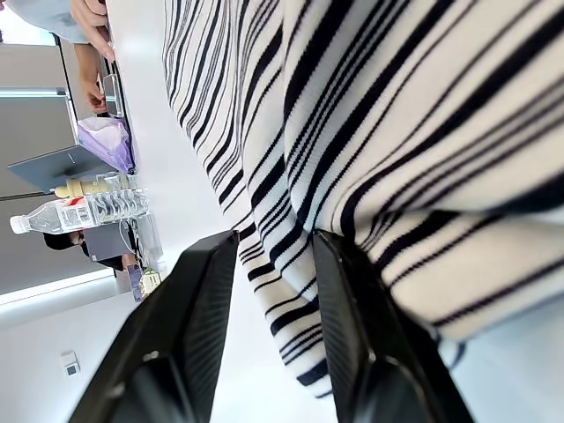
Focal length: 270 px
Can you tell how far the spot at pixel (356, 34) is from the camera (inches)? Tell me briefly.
It's roughly 2.4 inches from the lens.

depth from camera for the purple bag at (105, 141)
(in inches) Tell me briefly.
About 22.9 inches from the camera.

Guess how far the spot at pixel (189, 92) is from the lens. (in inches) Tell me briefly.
7.1 inches from the camera.

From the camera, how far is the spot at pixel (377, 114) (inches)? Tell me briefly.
Somewhere near 2.6 inches.

